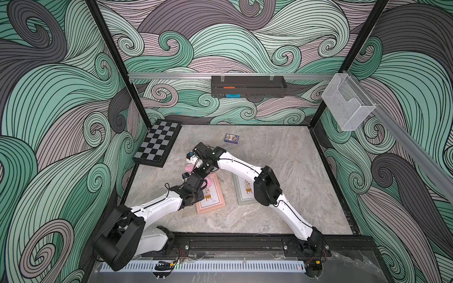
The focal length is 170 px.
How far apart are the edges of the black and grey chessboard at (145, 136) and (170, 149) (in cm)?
20.5
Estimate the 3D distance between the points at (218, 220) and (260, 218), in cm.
20.1
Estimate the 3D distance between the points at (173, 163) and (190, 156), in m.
0.23
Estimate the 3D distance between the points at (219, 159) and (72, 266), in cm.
67.3
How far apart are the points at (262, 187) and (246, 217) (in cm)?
32.9
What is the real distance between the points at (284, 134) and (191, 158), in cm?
68.5
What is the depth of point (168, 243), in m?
0.65
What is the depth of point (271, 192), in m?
0.63
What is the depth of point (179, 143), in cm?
113.7
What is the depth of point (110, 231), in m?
0.43
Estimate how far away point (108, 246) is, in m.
0.41
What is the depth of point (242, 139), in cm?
116.4
